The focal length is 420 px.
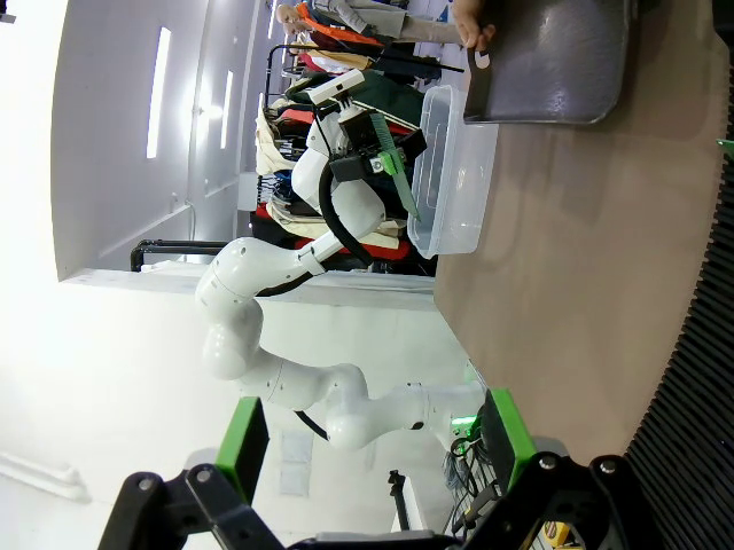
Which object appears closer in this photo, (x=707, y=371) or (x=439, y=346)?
(x=707, y=371)

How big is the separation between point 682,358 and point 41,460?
3.508m

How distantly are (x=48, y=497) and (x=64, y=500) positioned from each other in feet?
0.499

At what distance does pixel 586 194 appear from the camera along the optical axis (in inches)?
17.29

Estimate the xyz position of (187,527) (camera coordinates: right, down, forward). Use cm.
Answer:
(-4.7, 6.3, 8.7)

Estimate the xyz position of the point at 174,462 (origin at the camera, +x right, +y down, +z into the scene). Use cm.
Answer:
(-119.7, 110.6, 221.6)

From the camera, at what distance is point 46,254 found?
1.773 metres

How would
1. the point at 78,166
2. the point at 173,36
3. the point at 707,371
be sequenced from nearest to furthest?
1. the point at 707,371
2. the point at 78,166
3. the point at 173,36

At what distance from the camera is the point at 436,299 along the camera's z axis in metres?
1.029

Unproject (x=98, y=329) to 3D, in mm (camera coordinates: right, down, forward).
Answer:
(-1485, 249, 1938)

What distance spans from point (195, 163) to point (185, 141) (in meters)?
0.430

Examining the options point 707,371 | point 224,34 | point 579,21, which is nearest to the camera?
point 707,371

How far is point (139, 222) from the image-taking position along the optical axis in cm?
291.3

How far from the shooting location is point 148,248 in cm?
215.3

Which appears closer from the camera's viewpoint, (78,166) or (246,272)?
(246,272)

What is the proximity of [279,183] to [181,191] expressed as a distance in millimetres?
2355

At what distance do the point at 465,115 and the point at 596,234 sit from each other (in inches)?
12.57

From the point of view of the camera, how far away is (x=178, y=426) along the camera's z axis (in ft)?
7.003

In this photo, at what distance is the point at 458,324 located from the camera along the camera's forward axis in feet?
2.821

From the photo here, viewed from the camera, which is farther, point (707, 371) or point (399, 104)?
point (399, 104)

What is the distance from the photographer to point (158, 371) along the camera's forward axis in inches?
79.97

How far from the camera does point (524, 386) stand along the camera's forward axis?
55.8 cm

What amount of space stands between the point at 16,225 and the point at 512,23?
2466 millimetres
